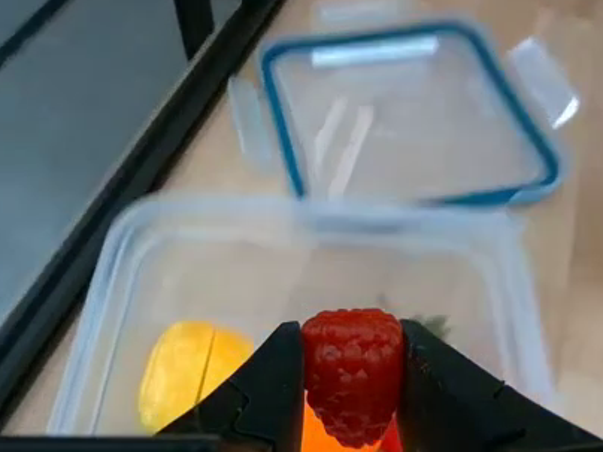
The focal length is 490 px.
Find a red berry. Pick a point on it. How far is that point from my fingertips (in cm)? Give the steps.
Where the fingertips would meet: at (350, 344), depth ≈ 11.0 cm
Red berry: at (352, 339), depth ≈ 9.2 cm
Ahead = object depth - fingertip depth = 9.2 - 11.0 = -1.8 cm
Right of the fingertips ≈ -0.1 cm
Down from the fingertips ≈ -0.4 cm
Straight-line distance = √(ahead² + right² + down²) = √((-1.8)² + (-0.1)² + (-0.4)²) = 1.8 cm
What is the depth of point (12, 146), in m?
1.422
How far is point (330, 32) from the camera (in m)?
0.358
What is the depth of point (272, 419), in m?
0.064
